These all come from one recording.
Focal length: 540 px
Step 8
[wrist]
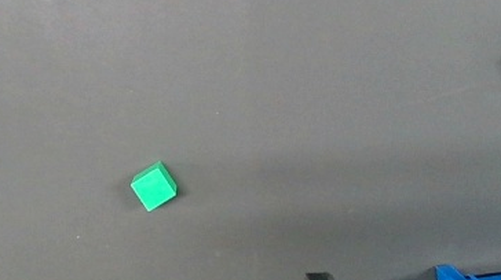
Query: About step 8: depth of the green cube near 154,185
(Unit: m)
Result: 0.569
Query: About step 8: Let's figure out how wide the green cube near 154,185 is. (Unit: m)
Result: 0.043
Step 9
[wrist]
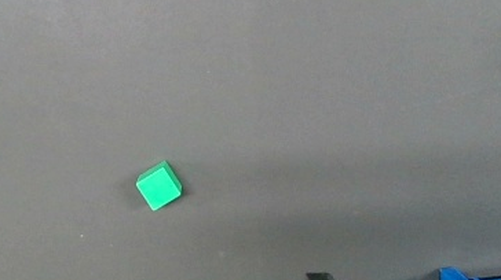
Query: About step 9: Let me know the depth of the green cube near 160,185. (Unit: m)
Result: 0.569
